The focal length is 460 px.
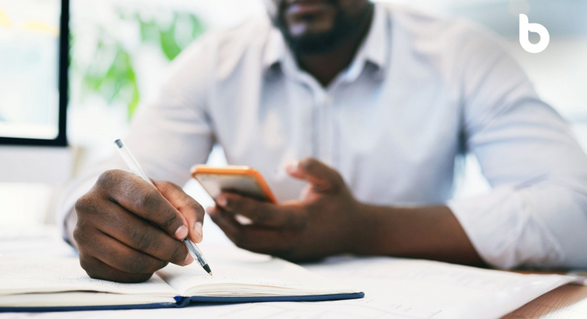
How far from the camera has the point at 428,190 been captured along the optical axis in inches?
41.6

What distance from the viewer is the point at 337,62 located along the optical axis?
3.69 feet

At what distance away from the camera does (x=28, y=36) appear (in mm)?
1195

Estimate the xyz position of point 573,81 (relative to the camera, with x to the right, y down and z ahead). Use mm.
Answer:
(1479, -415, 2422)

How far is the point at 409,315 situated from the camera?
14.5 inches

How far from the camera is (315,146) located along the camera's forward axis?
3.46 ft

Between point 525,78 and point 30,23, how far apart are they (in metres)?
1.22

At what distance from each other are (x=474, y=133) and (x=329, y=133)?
0.31 metres

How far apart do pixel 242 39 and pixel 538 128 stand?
70 centimetres

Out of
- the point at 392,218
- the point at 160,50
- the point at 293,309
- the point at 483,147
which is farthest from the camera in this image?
the point at 160,50

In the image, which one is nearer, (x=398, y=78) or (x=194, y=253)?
(x=194, y=253)

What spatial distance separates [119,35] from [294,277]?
217 cm

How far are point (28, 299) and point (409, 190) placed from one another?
2.73ft

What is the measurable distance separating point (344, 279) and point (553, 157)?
0.53 m

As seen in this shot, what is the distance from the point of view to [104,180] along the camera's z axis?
47 centimetres

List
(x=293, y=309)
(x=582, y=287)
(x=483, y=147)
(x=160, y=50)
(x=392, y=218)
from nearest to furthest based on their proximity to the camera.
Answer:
(x=293, y=309)
(x=582, y=287)
(x=392, y=218)
(x=483, y=147)
(x=160, y=50)

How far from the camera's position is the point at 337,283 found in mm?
458

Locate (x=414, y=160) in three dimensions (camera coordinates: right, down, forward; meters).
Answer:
(0.27, 0.00, 1.02)

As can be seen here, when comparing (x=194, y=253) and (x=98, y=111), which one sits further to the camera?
(x=98, y=111)

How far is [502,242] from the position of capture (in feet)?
2.38

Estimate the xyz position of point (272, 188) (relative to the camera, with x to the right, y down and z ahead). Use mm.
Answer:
(-49, 68, 1064)

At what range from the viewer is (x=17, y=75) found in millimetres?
1168

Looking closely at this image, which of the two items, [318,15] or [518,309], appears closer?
[518,309]
